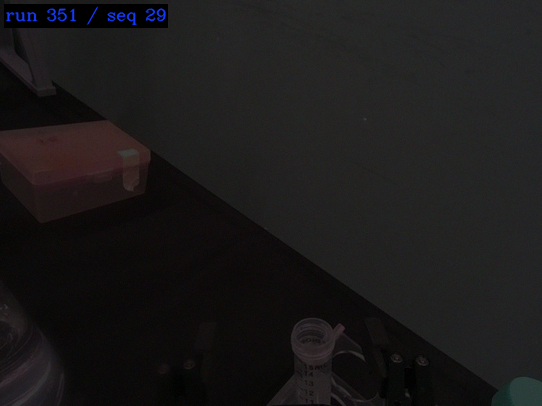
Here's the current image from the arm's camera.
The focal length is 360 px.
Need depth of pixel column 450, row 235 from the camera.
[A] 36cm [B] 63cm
B
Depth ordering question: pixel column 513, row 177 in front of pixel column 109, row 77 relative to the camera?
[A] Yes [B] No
A
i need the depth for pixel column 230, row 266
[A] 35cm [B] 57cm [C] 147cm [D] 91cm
A
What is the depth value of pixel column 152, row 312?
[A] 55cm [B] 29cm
B
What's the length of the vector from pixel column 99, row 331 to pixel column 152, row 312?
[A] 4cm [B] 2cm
A
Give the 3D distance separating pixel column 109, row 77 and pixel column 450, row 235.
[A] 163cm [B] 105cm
B
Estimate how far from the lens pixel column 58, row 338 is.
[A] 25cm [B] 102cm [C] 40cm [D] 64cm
A
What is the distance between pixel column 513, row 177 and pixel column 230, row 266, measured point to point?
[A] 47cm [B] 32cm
A
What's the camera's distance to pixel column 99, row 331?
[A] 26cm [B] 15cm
A
